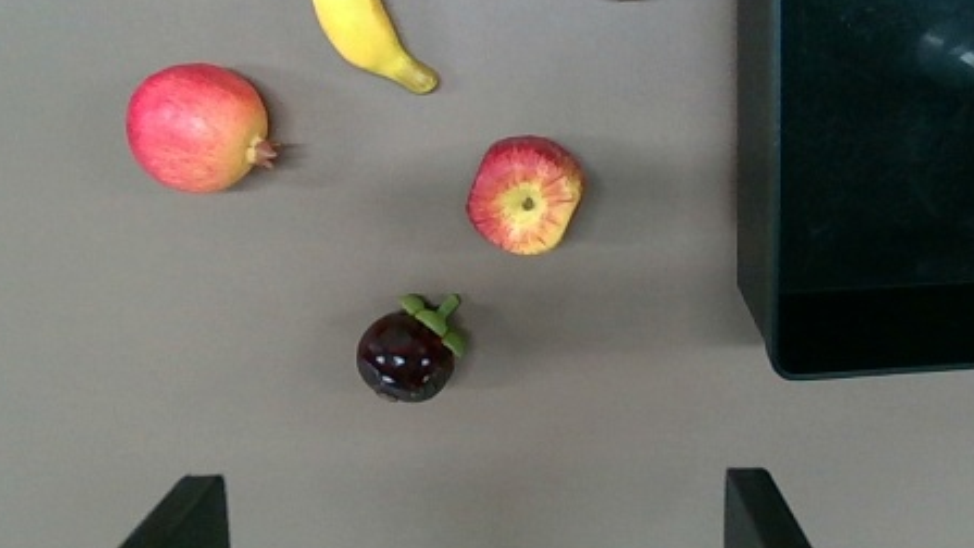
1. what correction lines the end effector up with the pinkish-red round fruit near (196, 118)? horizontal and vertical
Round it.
18 centimeters to the left; 7 centimeters up
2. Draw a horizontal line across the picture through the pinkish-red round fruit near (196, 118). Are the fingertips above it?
no
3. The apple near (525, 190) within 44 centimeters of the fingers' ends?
yes
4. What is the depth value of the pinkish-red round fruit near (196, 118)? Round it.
roughly 47 centimeters
